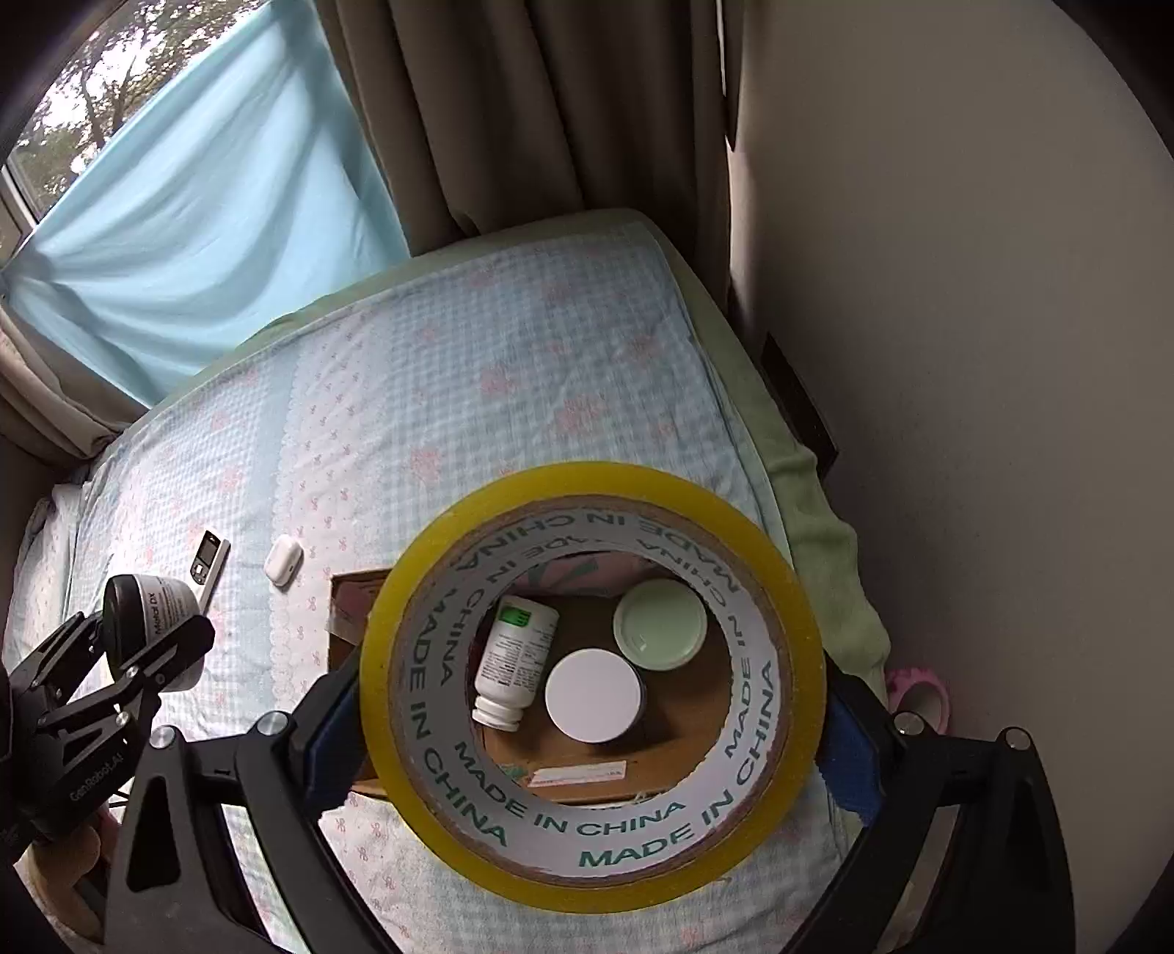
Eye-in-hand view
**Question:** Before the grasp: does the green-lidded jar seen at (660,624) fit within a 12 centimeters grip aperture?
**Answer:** Yep.

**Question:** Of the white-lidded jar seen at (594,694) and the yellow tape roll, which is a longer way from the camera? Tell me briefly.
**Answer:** It would be the white-lidded jar.

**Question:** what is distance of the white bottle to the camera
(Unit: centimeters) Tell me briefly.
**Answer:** Roughly 32.4 centimeters.

